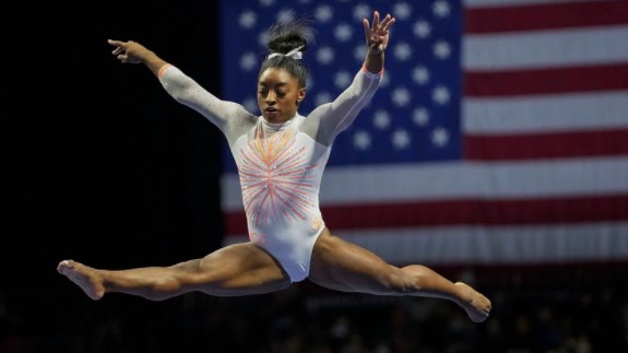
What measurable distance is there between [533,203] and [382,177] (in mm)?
1435

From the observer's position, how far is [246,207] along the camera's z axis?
12.2 meters

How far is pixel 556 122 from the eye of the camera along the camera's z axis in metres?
22.7

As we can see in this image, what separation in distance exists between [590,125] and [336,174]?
95.8 inches

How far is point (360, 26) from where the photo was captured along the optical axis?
2305 centimetres

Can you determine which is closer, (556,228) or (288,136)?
(288,136)

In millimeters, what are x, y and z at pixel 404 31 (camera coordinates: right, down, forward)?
(832, -1333, 23069)

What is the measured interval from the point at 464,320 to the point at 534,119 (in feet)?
6.35

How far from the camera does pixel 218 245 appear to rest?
87.2ft

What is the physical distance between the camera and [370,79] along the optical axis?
1161 cm

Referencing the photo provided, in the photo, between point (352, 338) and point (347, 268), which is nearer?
point (347, 268)

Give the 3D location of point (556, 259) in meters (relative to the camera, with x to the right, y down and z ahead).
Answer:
(2.23, 0.76, 23.14)

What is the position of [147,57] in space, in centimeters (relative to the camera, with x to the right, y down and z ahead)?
(-85, -61, 1282)

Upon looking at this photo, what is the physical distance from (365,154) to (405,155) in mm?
386

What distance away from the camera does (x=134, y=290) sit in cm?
1122

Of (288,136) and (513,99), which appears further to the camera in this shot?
(513,99)

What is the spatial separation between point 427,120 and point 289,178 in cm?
1114

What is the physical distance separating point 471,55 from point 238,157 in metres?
10.9

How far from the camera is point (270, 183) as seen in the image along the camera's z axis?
39.4 feet

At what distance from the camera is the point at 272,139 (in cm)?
1208

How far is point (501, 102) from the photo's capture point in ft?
75.3
